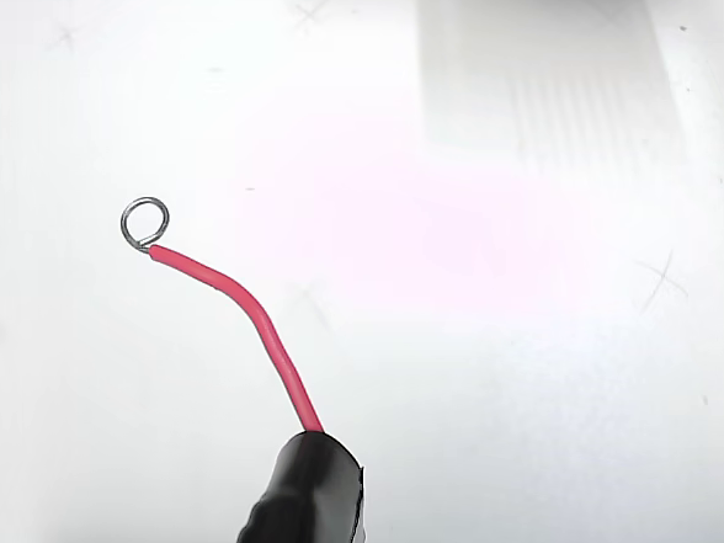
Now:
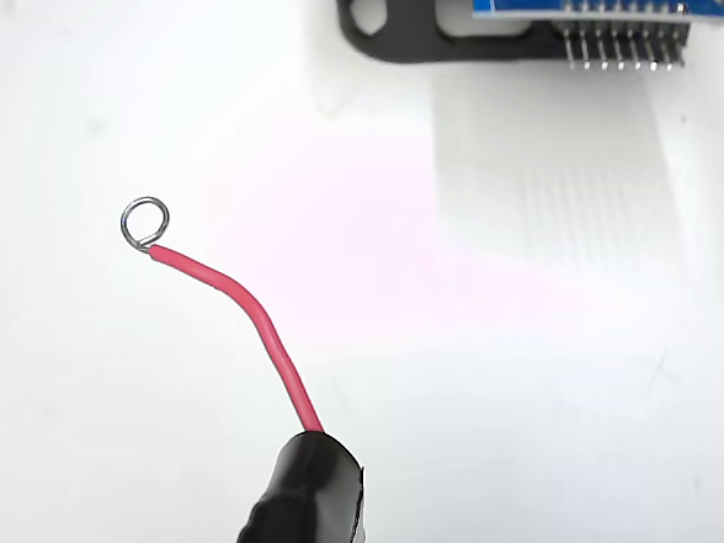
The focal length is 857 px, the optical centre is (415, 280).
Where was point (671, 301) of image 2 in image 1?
[677, 212]
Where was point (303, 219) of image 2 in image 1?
[277, 127]
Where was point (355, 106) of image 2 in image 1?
[333, 11]
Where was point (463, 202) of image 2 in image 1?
[450, 107]
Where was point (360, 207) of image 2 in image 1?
[338, 113]
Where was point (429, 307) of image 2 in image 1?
[414, 216]
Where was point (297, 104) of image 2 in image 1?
[271, 10]
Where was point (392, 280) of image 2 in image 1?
[373, 188]
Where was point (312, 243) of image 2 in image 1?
[286, 151]
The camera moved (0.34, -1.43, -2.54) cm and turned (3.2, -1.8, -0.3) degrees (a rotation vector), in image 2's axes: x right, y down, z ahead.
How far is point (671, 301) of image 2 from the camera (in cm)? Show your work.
In image 1: (677, 212)
Lens distortion: too large to triangulate
Depth by eye ~ 28.7 cm
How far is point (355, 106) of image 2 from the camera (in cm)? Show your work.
In image 1: (333, 11)
Lens distortion: too large to triangulate
Depth by eye ~ 33.6 cm
